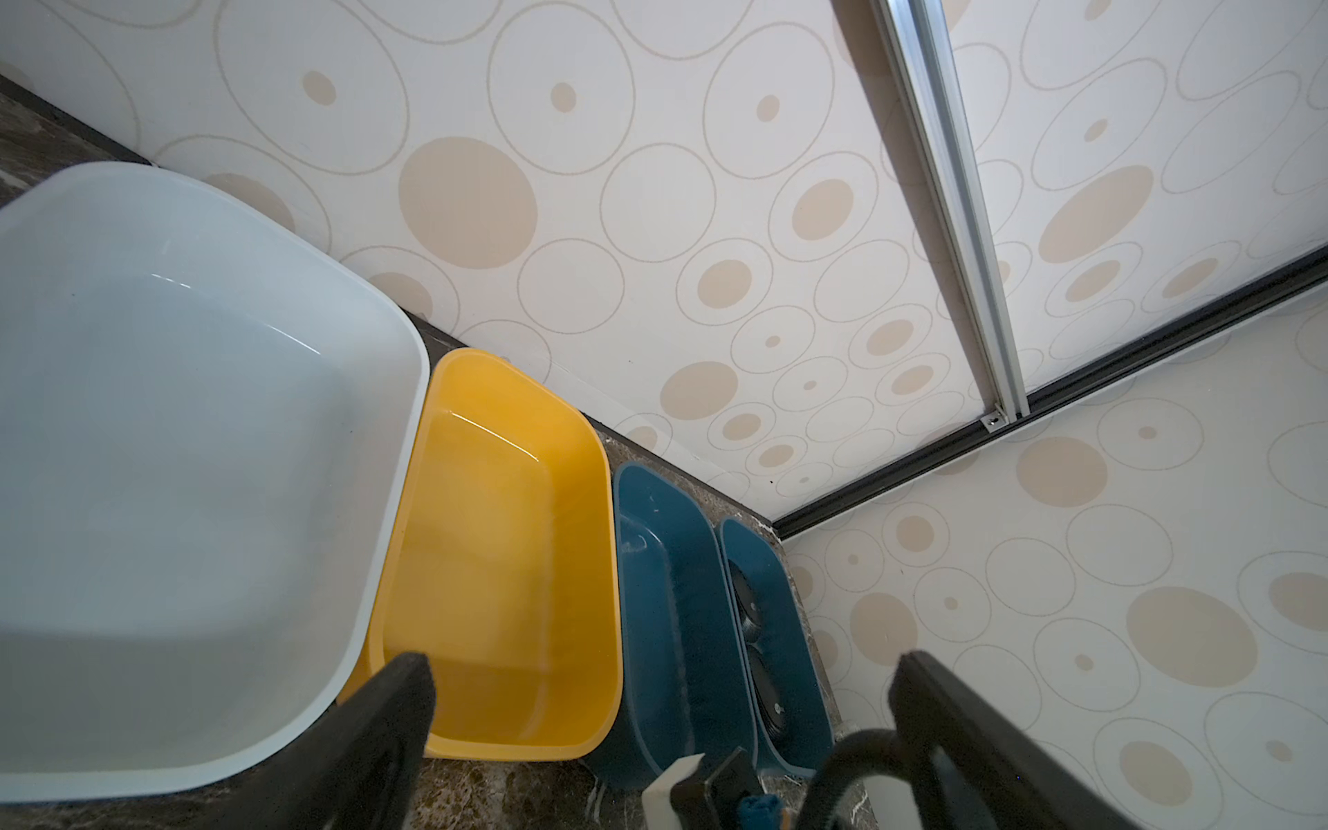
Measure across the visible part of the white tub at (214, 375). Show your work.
Physical size ≈ 25.7 cm
Opposite edges: (214, 189), (214, 780)
Size in the image = 780 − 189 = 591 px
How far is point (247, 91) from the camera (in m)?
0.298
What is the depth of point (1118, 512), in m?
0.643
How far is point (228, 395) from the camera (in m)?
0.259
